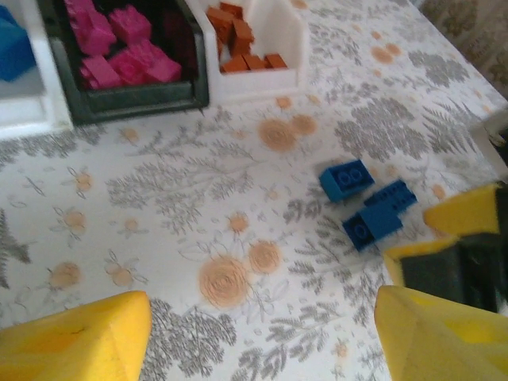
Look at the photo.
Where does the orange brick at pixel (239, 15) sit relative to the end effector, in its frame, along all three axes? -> 0.026 m to the left, 0.103 m up and 0.388 m forward
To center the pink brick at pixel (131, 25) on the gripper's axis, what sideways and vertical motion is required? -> 0.138 m to the left and 0.088 m up
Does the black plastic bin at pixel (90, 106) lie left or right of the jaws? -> Left
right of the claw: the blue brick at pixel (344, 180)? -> Yes
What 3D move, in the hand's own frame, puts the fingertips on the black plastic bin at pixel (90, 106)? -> 0.138 m to the left, 0.024 m up and 0.186 m forward
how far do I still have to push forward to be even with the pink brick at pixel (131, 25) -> Around 0.306 m
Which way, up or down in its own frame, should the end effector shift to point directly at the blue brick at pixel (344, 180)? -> Down
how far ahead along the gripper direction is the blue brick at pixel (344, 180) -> Around 0.225 m
